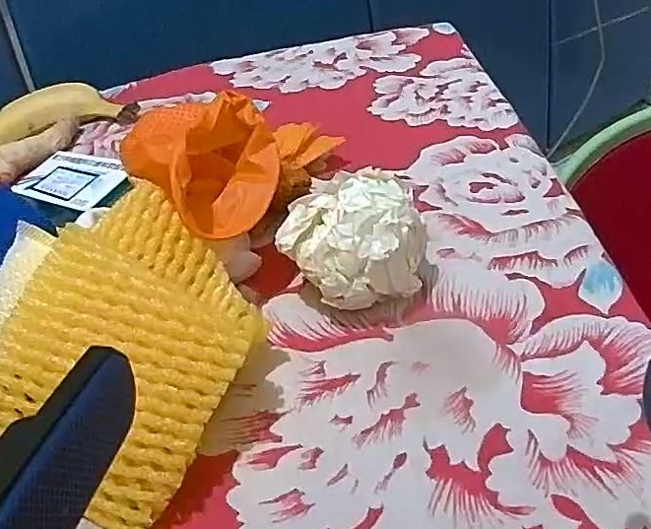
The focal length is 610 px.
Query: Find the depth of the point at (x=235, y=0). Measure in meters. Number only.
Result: 0.693
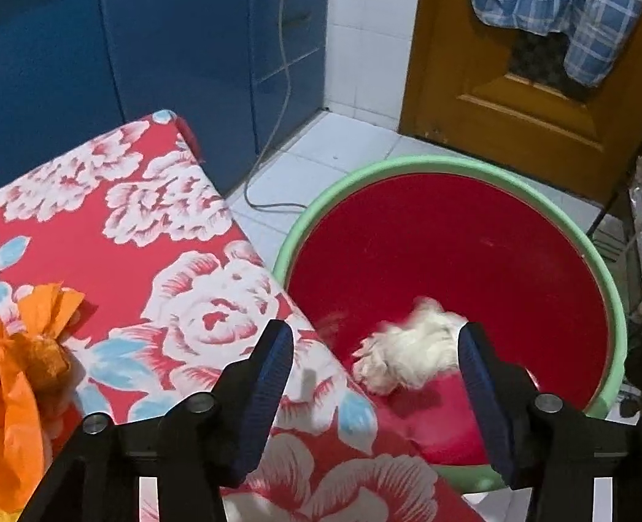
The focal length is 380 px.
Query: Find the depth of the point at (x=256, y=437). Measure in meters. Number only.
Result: 0.086
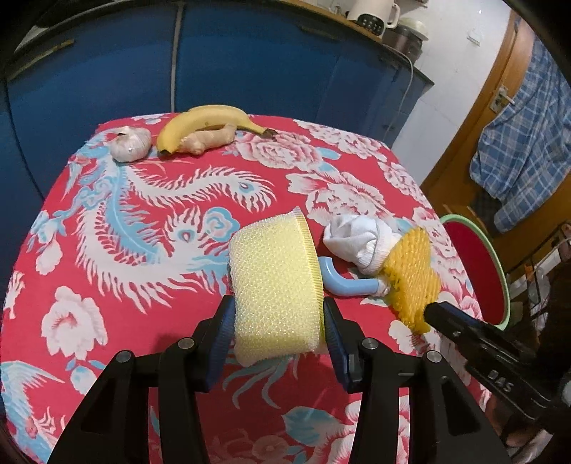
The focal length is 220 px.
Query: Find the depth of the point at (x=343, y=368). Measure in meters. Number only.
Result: 0.068
